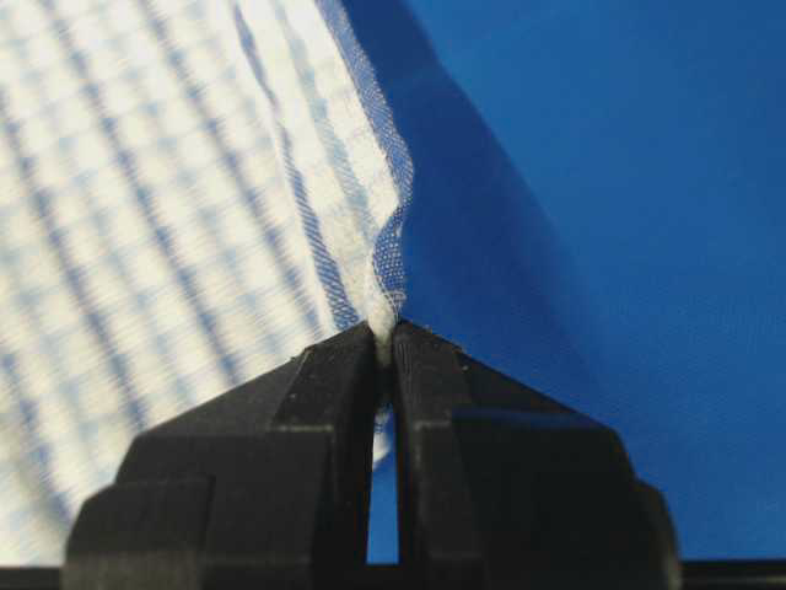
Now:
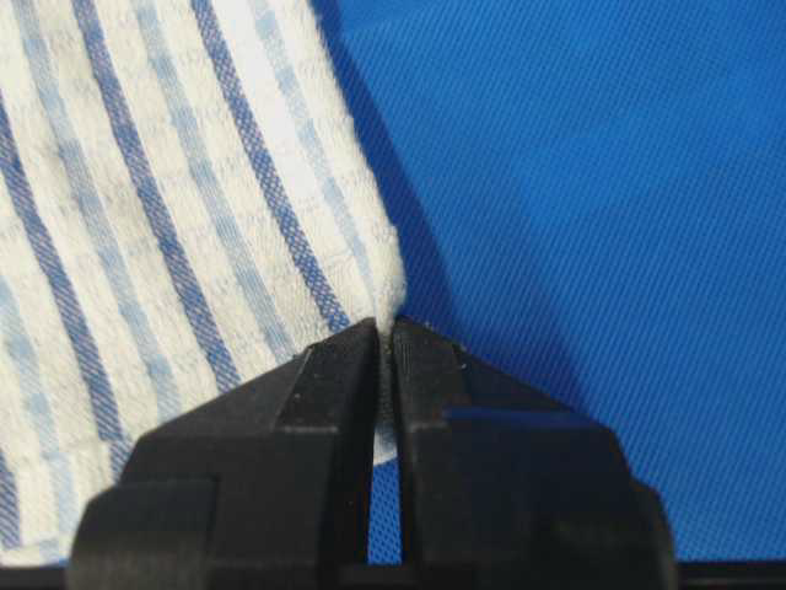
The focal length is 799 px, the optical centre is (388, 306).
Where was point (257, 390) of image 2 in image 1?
on the gripper
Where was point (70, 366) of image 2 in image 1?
out of view
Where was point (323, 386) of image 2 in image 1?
on the gripper
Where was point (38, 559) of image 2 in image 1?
out of view
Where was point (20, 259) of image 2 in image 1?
out of view
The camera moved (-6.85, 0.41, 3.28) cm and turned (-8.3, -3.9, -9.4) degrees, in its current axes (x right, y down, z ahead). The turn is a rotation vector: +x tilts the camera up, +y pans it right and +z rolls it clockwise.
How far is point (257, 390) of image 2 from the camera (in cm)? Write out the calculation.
Same point in image 1: it moves with the camera, so can't triangulate
Depth by eye ≈ 10.4 cm
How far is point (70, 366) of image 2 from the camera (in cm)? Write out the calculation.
Same point in image 1: out of view, so can't triangulate
Depth by eye ≈ 17.4 cm
